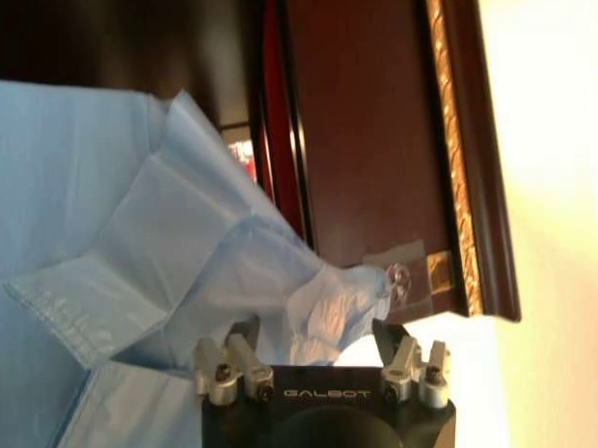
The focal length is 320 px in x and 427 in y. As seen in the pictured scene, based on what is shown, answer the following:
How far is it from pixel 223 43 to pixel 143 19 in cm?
17.3

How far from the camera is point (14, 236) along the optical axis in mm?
224

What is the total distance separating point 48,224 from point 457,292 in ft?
1.09

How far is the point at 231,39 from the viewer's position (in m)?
0.71

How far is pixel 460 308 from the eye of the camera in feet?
0.92

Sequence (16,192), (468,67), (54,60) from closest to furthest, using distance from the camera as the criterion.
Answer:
(16,192) < (468,67) < (54,60)

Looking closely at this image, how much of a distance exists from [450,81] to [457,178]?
66mm

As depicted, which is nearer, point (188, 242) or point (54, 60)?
point (188, 242)

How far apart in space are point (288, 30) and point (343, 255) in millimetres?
154

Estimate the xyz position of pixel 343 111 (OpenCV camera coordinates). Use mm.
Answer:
(40, -75, 277)

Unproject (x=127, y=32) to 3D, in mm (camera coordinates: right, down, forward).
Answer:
(-337, -283, 618)

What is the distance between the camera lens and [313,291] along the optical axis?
24.3cm

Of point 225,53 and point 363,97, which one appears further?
point 225,53

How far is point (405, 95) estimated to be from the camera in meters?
0.29

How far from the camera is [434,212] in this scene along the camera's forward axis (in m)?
0.28

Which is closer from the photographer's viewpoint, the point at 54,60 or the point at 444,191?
the point at 444,191

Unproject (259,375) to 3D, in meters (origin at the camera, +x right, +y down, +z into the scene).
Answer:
(-0.016, 0.046, 0.128)

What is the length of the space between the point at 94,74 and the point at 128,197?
62.2 centimetres

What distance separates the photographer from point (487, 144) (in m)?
0.28

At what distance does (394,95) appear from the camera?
286mm

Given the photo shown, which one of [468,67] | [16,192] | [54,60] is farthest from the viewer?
[54,60]

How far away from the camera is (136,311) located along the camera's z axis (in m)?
0.20
